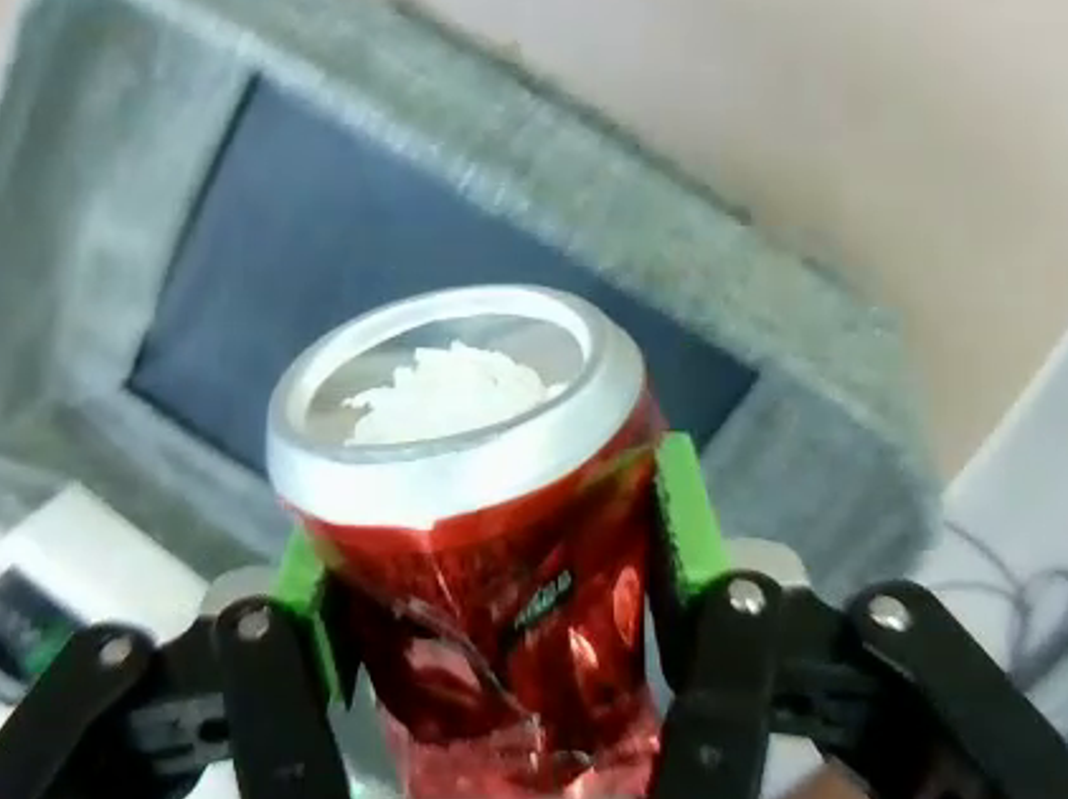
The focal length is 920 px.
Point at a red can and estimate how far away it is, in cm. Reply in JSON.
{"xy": [462, 442], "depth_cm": 10.7}
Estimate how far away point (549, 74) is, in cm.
29.0
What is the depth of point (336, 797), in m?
0.077
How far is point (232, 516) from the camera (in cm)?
36.3
